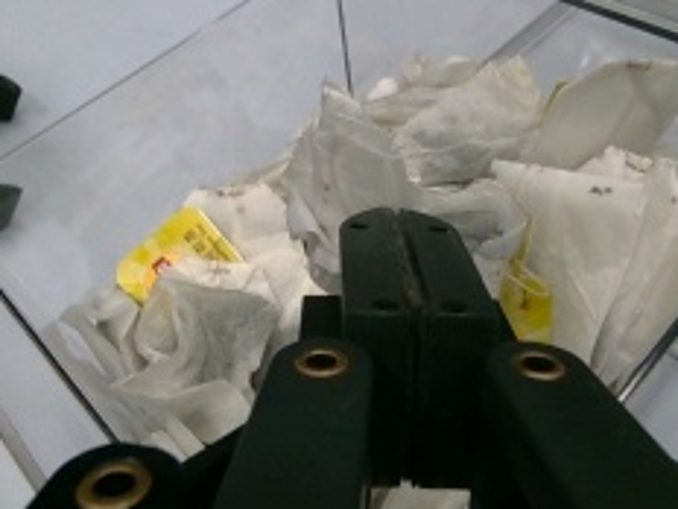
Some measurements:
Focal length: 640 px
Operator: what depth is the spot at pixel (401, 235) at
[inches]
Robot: 4.3 inches
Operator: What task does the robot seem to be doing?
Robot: Probably picking up or sorting crumpled items.
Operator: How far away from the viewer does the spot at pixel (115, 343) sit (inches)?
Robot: 6.6 inches
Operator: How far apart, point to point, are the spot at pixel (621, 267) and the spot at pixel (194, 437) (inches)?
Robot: 4.2 inches
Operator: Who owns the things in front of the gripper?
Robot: Can't tell from the photo.
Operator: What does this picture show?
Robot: A black gripper is over a pile of crumpled, whitish, thin papery items with a couple of yellow tags among them, on a pale surface with dark lines.
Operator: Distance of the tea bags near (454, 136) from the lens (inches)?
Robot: 7.5 inches
